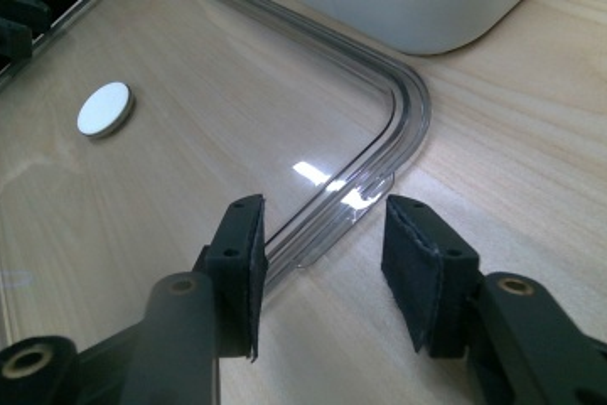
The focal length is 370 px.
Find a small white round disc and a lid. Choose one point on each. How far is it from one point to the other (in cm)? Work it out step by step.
Small white round disc: at (105, 108), depth ~ 19.9 cm
Lid: at (277, 113), depth ~ 15.4 cm
Difference across the image ~ 9.7 cm
Depth difference = 19.9 - 15.4 = 4.5 cm
Straight-line distance = sqrt(difference across the image**2 + depth difference**2) = sqrt(9.7**2 + 4.5**2) = 10.7 cm
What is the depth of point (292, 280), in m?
0.119
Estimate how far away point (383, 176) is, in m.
0.122
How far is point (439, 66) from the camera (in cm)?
13.4
